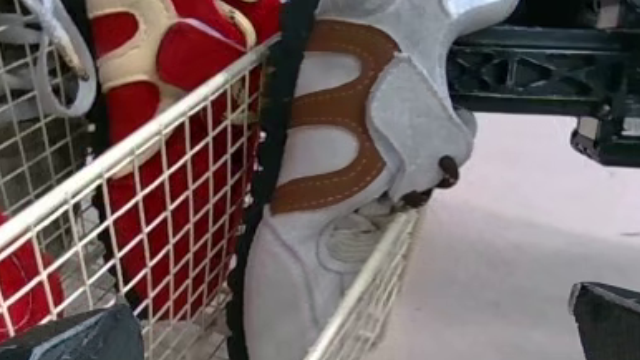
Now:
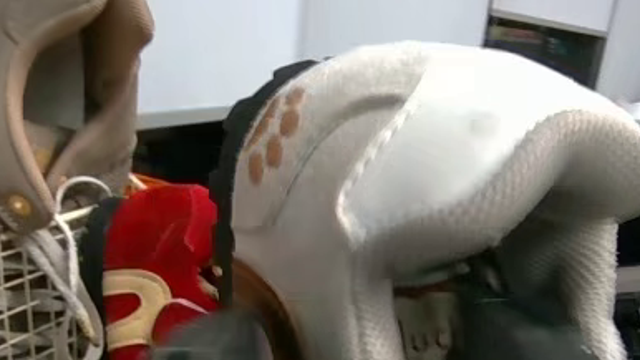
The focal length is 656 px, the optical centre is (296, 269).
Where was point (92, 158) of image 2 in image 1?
out of view
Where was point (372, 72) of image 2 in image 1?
out of view
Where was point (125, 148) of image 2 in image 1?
out of view
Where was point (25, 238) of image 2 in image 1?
out of view
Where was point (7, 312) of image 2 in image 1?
out of view
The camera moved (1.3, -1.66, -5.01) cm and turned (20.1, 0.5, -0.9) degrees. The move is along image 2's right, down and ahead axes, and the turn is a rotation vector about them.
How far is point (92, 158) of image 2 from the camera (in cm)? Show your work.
In image 1: out of view, so can't triangulate
Depth: about 29.8 cm
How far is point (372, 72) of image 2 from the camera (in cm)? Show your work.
In image 1: out of view, so can't triangulate
Depth: about 9.1 cm
